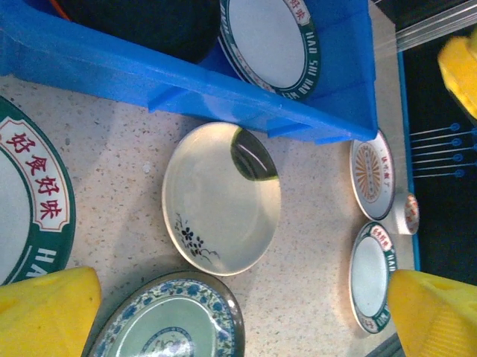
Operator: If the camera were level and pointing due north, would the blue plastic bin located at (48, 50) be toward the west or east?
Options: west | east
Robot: west
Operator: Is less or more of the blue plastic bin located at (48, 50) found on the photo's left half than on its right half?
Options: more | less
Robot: more
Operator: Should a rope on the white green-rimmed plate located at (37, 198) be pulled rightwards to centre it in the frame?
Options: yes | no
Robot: yes
